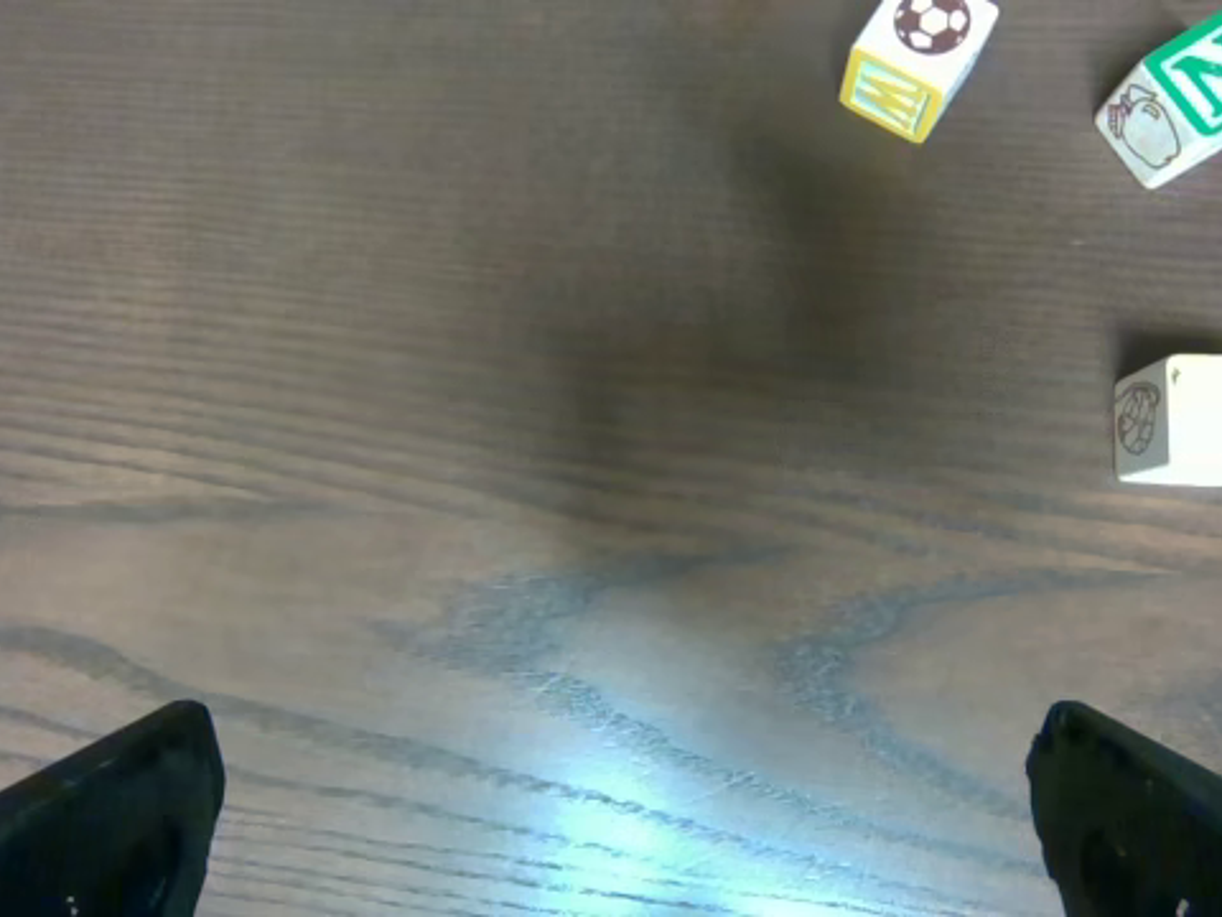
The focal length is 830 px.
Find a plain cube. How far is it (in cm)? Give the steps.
Location: (1202, 406)
Opposite edges: (1205, 355), (1205, 485)
Size in pixels = 485 - 355 = 130 px
Actual size ≈ 3.3 cm
Depth = focal length * actual size / size in pixels = 830 * 3.3 / 130 = 21.1 cm
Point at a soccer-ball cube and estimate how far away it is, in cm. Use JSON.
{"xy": [930, 36], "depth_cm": 23.0}
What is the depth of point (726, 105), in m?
0.267
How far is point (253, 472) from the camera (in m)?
0.268
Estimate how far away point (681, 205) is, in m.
0.264
